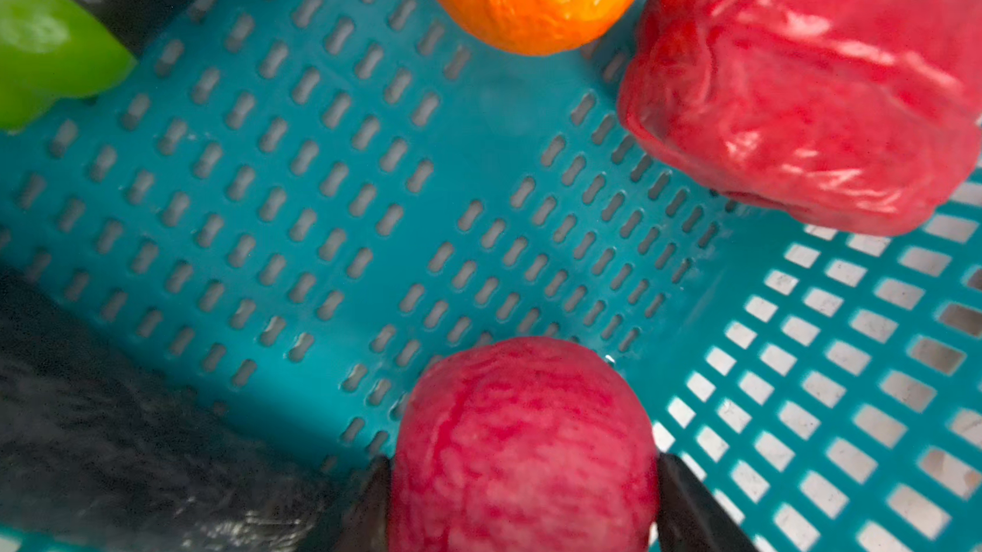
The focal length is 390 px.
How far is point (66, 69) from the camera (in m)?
0.080
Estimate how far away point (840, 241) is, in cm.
12.1
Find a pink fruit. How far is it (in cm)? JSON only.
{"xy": [522, 513], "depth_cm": 7.7}
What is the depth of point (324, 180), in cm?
10.9
